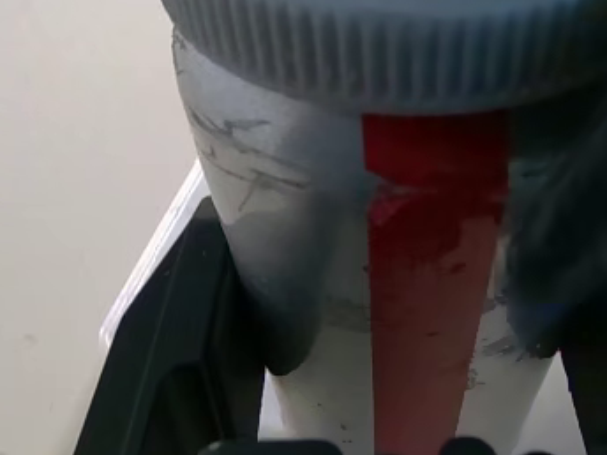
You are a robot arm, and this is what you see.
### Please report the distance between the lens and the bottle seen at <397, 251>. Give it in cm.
7.1 centimetres

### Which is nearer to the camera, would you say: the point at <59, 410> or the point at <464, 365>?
the point at <464, 365>

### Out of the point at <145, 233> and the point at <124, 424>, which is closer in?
the point at <124, 424>

